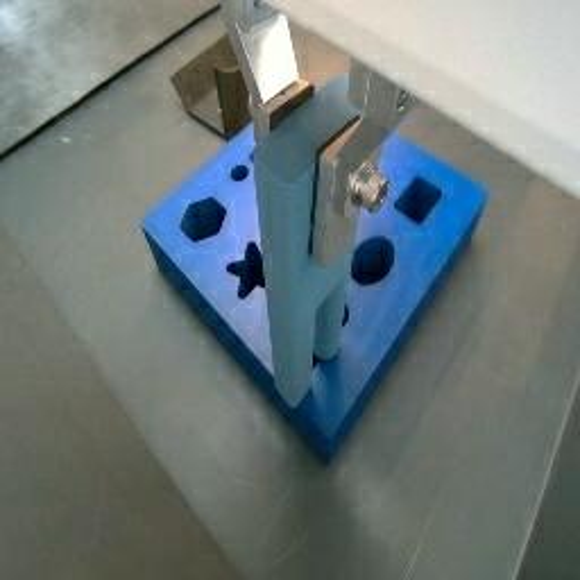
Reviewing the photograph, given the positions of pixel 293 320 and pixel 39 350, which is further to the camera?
pixel 39 350

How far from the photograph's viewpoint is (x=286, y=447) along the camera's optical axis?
0.276m

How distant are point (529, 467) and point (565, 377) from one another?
7.2cm

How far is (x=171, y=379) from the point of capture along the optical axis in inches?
12.15

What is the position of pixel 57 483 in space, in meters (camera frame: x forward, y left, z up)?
(0.214, 0.138, -0.088)

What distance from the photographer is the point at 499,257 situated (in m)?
0.344

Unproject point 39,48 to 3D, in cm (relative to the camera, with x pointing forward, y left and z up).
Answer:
(49.1, 34.0, 25.5)

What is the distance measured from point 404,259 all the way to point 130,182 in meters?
0.330

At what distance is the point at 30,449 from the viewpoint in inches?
8.73

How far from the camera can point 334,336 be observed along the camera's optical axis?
0.764ft

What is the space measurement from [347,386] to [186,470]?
0.134 metres

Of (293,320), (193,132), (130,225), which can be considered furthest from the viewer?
(193,132)

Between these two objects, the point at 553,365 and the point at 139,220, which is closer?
the point at 553,365

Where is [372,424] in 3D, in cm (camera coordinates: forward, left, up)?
(27.9, -7.0, -7.8)

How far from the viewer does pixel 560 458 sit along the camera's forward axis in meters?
0.254

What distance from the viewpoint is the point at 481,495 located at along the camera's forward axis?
0.823 feet

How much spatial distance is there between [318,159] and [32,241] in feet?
1.337

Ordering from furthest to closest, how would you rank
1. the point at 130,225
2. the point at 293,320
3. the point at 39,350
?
the point at 130,225, the point at 39,350, the point at 293,320

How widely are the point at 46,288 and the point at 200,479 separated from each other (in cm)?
23.3

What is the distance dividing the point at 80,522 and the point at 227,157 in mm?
265

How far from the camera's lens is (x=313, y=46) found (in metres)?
0.551

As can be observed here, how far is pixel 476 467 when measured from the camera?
0.259 meters

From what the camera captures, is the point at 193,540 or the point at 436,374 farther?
the point at 436,374
